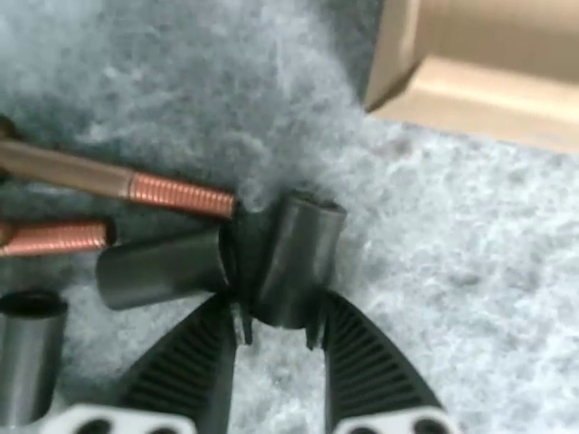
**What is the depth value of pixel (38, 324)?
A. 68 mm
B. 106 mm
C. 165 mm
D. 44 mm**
B

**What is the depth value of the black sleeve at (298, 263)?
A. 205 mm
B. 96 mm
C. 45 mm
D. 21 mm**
B

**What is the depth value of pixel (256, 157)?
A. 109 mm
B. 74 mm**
A

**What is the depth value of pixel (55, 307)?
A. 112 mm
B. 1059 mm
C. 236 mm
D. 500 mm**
A

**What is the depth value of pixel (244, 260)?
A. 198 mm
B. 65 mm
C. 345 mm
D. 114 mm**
D

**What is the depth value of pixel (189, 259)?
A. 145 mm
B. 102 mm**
B

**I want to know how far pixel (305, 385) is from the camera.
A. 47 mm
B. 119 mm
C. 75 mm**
B

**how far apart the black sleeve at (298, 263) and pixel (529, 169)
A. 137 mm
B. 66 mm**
B

